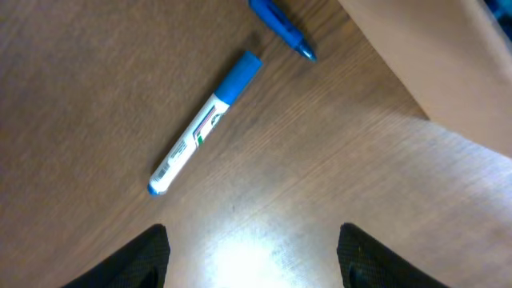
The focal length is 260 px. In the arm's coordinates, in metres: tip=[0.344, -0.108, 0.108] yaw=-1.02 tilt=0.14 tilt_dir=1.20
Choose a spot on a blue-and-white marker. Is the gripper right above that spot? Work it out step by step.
Blue-and-white marker: at (246, 68)
Spot straight below the gripper: (268, 137)
Gap right in the image: about -0.016 m
Gap up in the image: about 0.053 m
Image right, in the arm's axes = (cos(yaw), sin(yaw)) = (cos(-1.02), sin(-1.02)) = (0.523, -0.852)
Image up, in the arm's axes = (-sin(yaw), cos(yaw)) = (0.852, 0.523)
Move = gap right * image right + gap up * image up = -0.016 * (0.523, -0.852) + 0.053 * (0.852, 0.523) = (0.037, 0.041) m
New position = tip + move = (0.344, -0.108) + (0.037, 0.041) = (0.381, -0.067) m
Distance to move = sqrt(0.037^2 + 0.041^2) = 0.055 m
Lined up (within 0.02 m)? 0.055 >= 0.02, so no
